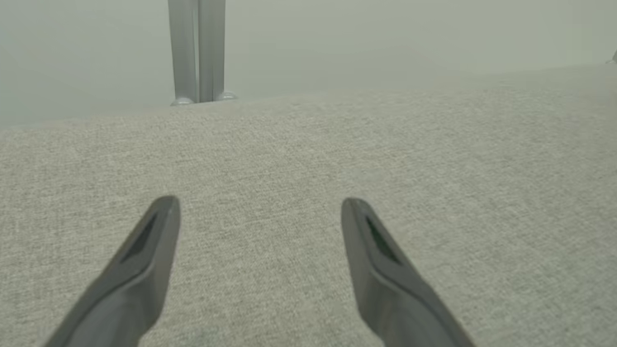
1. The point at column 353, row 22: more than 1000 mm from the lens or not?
No
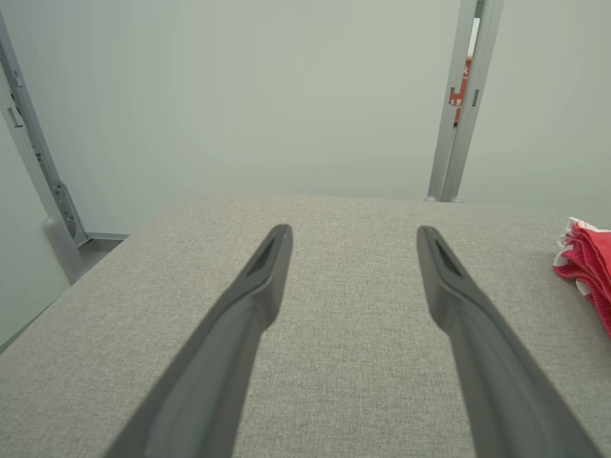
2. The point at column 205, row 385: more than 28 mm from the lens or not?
Yes
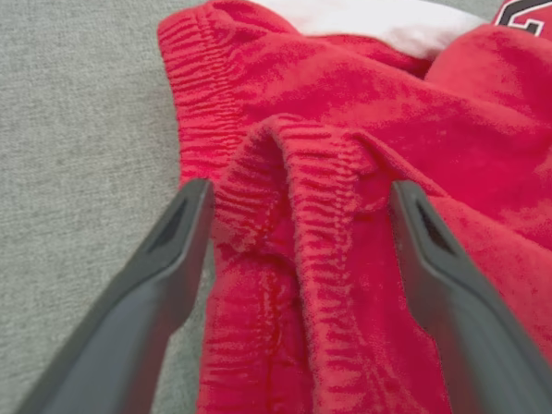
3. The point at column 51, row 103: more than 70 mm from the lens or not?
Yes
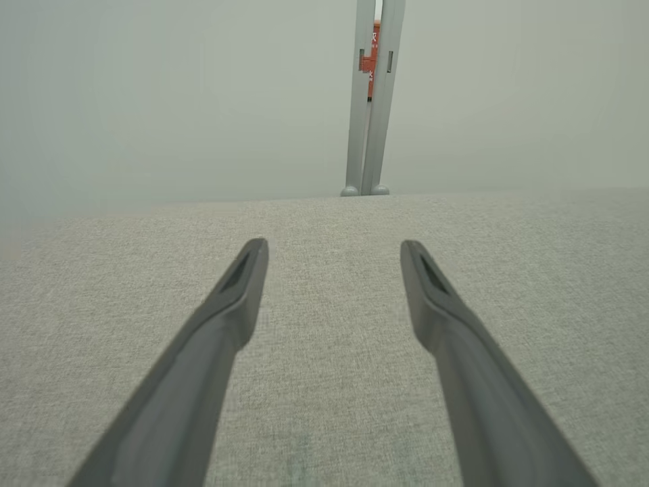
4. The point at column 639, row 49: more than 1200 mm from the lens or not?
No
